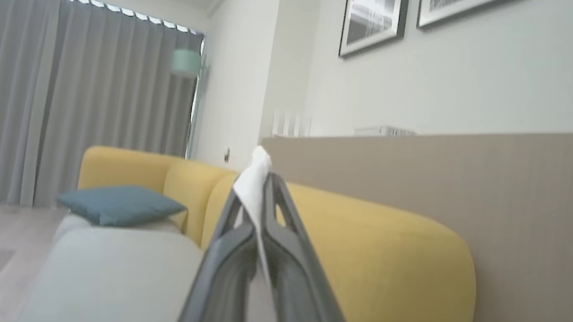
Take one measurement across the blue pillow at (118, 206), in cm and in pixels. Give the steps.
Physical size ≈ 51.3 cm
Endpoints: (70, 209), (178, 203)
Apparent size = √((178 − 70)² + (209 − 203)²) = 108 px
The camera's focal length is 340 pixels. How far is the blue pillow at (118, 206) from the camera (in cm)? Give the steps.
Distance = focal length × physical size ÷ apparent size = 340 × 51.3 ÷ 108 = 161.5 cm
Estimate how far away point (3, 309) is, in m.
1.31
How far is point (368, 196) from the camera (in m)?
1.10
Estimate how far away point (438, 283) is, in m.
0.65
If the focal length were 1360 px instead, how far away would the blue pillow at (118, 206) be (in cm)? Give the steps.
Distance = focal length × physical size ÷ apparent size = 1360 × 51.3 ÷ 108 = 646.0 cm
